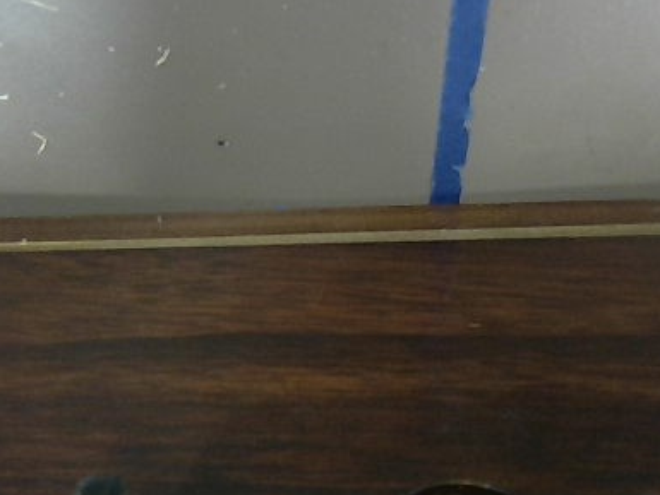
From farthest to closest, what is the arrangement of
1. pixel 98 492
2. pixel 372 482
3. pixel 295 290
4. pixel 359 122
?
pixel 359 122 > pixel 295 290 > pixel 372 482 > pixel 98 492

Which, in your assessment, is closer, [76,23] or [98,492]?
[98,492]

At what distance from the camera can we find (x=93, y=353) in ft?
0.68

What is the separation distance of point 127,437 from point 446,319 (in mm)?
88

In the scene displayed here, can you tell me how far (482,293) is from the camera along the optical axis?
0.732ft

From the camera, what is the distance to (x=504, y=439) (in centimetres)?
18.5

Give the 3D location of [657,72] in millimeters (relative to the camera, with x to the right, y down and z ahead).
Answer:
(95, -51, 239)

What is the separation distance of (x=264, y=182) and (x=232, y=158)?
13 millimetres

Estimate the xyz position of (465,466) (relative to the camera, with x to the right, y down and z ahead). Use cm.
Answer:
(3.1, 5.0, 18.0)

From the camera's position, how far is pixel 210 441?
18.6cm

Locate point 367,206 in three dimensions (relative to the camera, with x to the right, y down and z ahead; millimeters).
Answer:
(12, -13, 265)

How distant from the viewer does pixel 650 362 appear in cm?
20.2

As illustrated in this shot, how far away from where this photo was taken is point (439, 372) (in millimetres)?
200

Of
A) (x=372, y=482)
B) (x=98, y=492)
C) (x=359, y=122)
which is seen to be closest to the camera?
(x=98, y=492)

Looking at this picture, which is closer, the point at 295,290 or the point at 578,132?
the point at 295,290

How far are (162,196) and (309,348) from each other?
3.36 inches

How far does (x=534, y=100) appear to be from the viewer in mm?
244

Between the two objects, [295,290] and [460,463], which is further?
[295,290]

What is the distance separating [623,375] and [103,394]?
129 mm

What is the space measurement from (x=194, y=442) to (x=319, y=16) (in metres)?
0.12

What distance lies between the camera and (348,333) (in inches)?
8.33

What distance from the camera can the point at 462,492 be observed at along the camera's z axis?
17.5 cm

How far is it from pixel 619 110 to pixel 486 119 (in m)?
0.04
